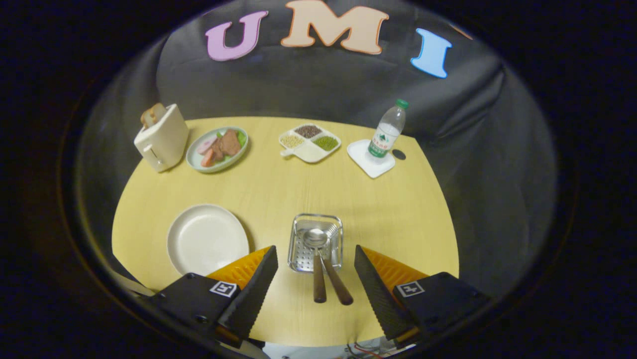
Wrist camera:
Depth-wise, of the white plate seen at (x=206, y=239) and the bench seen at (x=278, y=189), the nearer is the white plate.
Along the optical axis, the small white tray seen at (x=371, y=158) is offset behind the point at (x=277, y=195) by 8.3 centimetres.
From the lens, the point at (x=406, y=126) is about 60.8 centimetres away.
The distance of the bench seen at (x=278, y=189) from the small white tray seen at (x=371, y=158) is about 27.8 centimetres.
Looking through the camera, the point at (x=262, y=105) is about 58.4 centimetres away.
The estimated distance from the white plate seen at (x=206, y=239) to the point at (x=406, y=126) is 83.1 centimetres.
Measured in 3D, the distance from the point at (x=267, y=175) to the point at (x=277, y=195) is 7.8 centimetres.
The straight-line distance between the point at (x=222, y=214) and the point at (x=262, y=105) is 54.4 centimetres.
